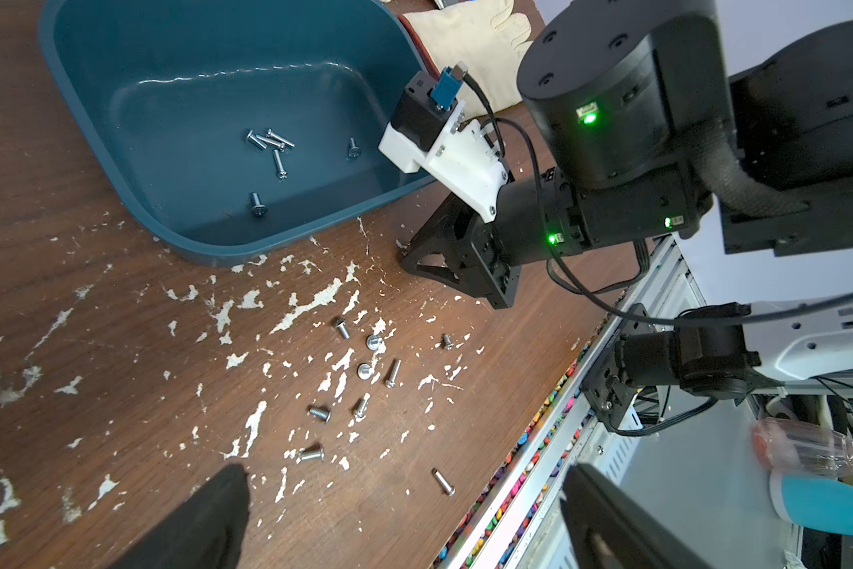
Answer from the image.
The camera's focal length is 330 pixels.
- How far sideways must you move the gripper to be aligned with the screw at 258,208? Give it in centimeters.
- 10.9 cm left
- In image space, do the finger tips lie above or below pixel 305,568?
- above
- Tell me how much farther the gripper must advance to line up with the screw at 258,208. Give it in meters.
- approximately 0.189 m
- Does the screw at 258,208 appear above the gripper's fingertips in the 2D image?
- yes
